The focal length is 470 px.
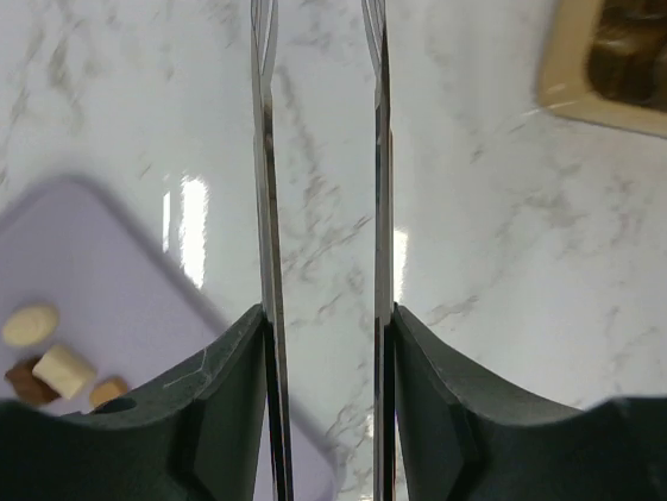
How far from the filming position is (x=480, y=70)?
291 millimetres

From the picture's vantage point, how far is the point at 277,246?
0.32 metres

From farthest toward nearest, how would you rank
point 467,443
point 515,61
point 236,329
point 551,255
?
point 551,255
point 515,61
point 236,329
point 467,443

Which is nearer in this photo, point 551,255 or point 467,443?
point 467,443

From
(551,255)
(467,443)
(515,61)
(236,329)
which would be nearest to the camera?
(467,443)

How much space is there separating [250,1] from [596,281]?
0.956 feet

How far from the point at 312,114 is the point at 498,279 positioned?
0.17m

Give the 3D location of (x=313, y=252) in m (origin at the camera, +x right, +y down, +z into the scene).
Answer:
(-0.014, 0.002, 0.317)

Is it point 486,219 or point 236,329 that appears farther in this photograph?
point 486,219

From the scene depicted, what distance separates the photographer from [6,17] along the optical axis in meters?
0.29

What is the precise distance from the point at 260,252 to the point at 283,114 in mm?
92

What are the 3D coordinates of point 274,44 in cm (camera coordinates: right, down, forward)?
(-3.7, -12.9, 29.1)

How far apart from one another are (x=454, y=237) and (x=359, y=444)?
16.8cm

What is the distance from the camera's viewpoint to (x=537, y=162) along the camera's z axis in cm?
30.1

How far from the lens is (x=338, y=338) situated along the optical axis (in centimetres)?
32.8

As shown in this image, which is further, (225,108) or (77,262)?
(77,262)

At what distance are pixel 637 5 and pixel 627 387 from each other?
25.0 cm

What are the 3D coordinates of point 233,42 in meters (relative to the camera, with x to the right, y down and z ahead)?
(-0.063, -0.131, 0.292)

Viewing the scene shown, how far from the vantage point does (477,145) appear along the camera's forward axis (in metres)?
0.30

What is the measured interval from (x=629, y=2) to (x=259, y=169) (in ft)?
0.79

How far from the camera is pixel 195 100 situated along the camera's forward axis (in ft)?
0.98

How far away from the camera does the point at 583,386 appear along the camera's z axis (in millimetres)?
330

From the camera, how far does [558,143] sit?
11.73 inches
